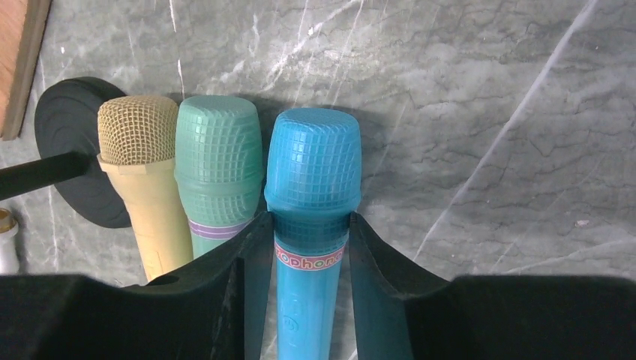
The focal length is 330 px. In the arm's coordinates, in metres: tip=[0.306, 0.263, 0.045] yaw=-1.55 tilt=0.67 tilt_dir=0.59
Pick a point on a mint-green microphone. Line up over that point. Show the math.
Mint-green microphone: pixel (219, 142)
Going straight down, the gripper lands at: (311, 219)
Offset right in the picture ≈ -0.042 m
Offset up in the picture ≈ 0.034 m
Picture right, in the arm's axes = (cos(yaw), sin(yaw)) = (cos(-1.55), sin(-1.55)) = (0.021, -1.000)
Picture up, in the arm's axes = (-sin(yaw), cos(yaw)) = (1.000, 0.021)
Move = offset right * picture right + offset up * picture up = -0.042 * (0.021, -1.000) + 0.034 * (1.000, 0.021) = (0.033, 0.043) m
New position = tip + move = (0.306, 0.263) + (0.033, 0.043) = (0.339, 0.306) m
Length of the move = sqrt(0.033^2 + 0.043^2) = 0.054 m
Lined up already (within 0.02 m)? 0.054 >= 0.02, so no
